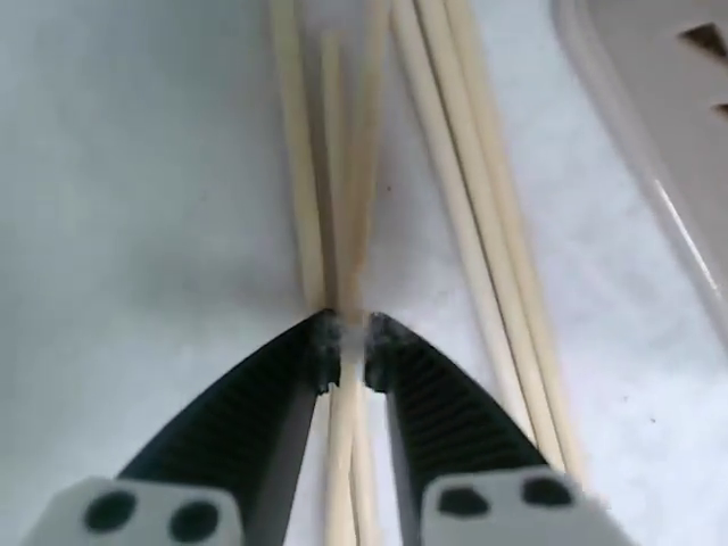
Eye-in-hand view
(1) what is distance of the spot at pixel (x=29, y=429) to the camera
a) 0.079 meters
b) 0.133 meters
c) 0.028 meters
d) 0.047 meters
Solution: b) 0.133 meters
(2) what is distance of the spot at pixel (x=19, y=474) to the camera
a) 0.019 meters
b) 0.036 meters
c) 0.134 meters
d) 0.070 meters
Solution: c) 0.134 meters
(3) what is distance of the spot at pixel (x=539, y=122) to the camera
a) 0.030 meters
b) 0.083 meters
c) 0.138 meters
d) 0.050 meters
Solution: c) 0.138 meters
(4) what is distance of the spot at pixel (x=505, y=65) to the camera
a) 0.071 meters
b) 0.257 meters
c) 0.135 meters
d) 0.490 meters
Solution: c) 0.135 meters
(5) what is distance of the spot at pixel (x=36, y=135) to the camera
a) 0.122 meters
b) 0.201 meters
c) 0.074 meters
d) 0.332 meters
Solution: a) 0.122 meters
